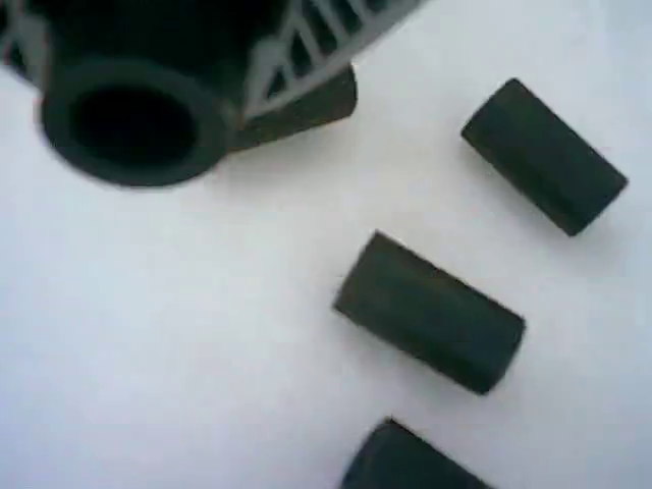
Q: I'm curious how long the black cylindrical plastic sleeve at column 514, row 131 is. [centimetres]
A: 5.9 centimeters
